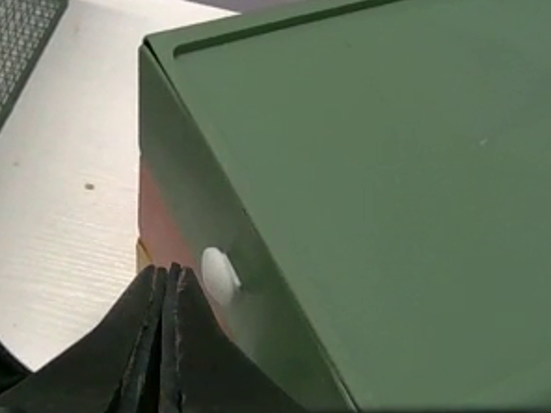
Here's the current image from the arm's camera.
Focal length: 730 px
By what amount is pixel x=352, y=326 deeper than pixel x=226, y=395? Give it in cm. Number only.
14
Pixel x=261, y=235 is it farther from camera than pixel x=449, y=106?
no
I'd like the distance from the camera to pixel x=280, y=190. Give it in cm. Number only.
25
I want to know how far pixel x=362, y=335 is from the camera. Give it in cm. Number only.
22
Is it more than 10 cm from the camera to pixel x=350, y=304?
yes
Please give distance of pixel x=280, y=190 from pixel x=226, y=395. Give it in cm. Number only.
17
